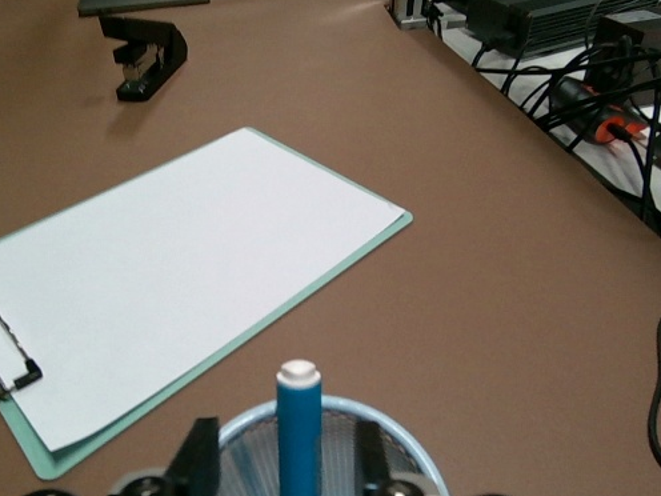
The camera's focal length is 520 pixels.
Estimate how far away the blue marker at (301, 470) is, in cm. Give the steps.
Real size ≈ 1.3 cm
Edges: (280, 470), (320, 470)
Size in pixels = 320 - 280 = 40 px
Distance = focal length * real size / size in pixels = 520 * 1.3 / 40 = 16.9 cm
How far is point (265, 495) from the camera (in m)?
0.20
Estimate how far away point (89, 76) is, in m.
0.65
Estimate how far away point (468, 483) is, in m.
0.26
